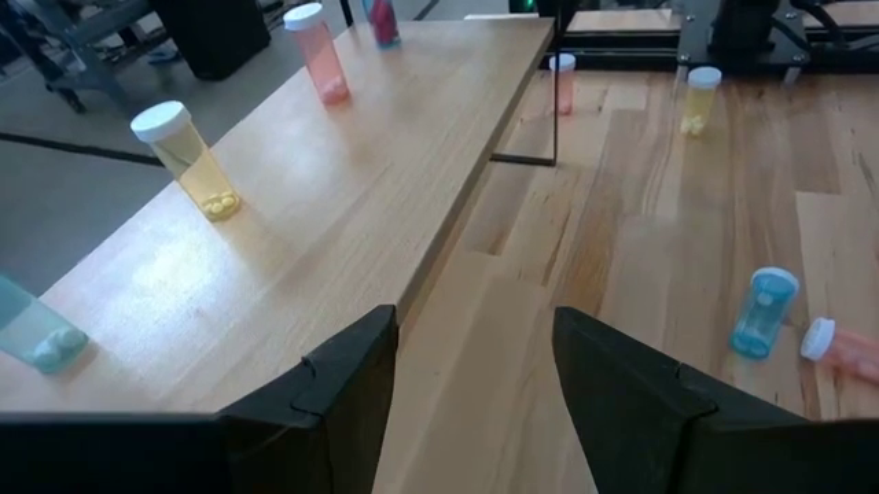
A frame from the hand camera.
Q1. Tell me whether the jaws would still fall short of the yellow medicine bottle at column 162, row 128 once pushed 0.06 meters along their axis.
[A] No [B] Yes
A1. B

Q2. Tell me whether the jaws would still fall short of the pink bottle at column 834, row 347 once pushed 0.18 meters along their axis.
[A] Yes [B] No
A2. B

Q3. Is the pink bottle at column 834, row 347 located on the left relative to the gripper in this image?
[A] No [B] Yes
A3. A

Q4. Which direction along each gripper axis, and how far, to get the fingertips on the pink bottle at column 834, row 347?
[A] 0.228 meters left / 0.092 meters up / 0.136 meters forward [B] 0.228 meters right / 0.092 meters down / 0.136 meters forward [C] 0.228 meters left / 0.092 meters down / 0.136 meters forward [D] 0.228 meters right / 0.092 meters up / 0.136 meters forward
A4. B

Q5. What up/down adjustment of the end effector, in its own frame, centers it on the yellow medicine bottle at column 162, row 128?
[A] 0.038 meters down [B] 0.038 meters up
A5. B

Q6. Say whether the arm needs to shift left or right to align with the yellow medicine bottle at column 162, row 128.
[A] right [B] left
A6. B

